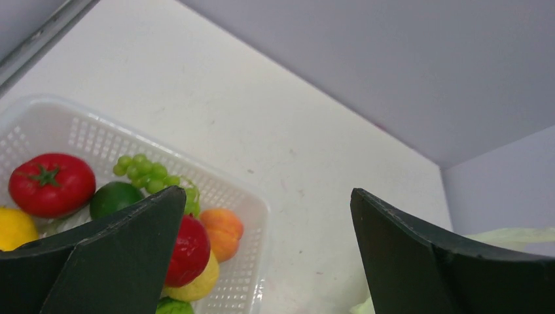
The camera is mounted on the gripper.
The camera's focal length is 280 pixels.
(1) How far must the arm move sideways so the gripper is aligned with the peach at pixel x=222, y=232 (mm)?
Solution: left by 71
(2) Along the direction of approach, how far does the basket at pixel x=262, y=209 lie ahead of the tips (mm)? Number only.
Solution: 133
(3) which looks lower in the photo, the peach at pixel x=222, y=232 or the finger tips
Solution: The peach at pixel x=222, y=232
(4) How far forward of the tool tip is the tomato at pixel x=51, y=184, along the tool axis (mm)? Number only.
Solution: 96
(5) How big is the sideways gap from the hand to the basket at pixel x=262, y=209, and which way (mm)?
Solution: left by 17
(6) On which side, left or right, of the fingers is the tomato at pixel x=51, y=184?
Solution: left
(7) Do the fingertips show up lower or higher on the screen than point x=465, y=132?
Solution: Lower
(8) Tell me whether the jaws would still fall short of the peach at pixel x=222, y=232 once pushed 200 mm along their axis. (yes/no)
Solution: No
